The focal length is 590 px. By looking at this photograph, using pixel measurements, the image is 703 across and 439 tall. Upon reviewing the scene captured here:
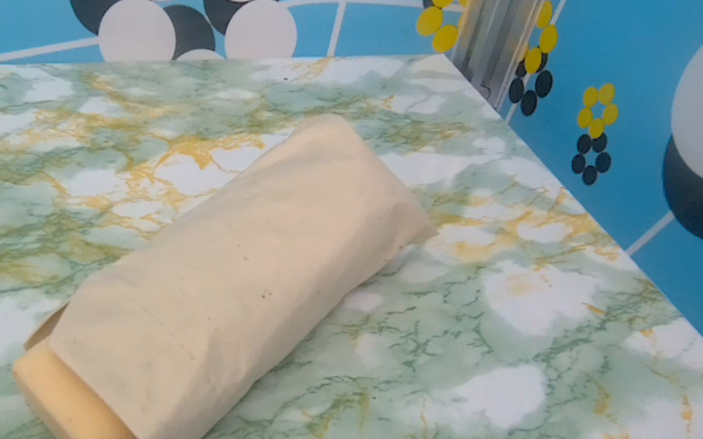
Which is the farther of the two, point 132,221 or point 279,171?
point 132,221

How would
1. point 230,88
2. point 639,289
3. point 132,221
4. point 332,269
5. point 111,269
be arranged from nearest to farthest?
1. point 111,269
2. point 332,269
3. point 132,221
4. point 639,289
5. point 230,88

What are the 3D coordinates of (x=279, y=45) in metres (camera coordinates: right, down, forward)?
(-0.061, -0.128, 0.486)

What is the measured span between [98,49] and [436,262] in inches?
11.70

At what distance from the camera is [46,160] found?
0.29 m

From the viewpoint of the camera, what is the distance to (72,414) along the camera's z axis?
161mm

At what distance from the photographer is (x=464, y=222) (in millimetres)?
327

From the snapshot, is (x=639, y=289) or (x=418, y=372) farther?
(x=639, y=289)

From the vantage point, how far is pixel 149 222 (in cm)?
27.2

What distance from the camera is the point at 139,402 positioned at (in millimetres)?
163

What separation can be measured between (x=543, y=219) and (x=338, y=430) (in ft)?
0.59

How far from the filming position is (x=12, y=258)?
23.4 cm

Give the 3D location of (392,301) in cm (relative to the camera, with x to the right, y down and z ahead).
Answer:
(1.7, 3.5, 27.0)

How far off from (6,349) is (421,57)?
365 millimetres

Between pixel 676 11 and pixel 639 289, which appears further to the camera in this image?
pixel 676 11

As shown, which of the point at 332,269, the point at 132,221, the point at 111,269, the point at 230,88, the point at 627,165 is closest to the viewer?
the point at 111,269

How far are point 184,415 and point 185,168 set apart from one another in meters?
0.17

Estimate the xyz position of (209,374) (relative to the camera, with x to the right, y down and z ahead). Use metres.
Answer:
(-0.045, 0.046, 0.179)

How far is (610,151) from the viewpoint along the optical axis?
446mm

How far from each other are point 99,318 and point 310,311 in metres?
0.08

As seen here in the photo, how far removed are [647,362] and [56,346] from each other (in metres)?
0.24

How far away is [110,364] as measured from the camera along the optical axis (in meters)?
0.17

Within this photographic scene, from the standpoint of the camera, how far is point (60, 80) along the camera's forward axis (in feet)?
1.16
